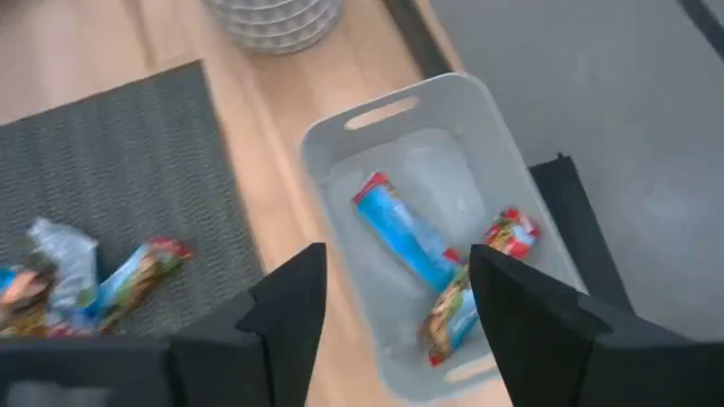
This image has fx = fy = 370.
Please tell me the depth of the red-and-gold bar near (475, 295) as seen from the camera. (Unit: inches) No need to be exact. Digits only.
4
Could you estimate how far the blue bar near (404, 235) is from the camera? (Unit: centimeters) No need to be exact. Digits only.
29
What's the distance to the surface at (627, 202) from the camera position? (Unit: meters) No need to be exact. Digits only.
1.19
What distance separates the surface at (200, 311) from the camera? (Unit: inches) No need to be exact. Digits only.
12
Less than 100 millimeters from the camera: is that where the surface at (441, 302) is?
No.
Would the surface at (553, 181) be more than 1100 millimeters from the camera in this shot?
No.
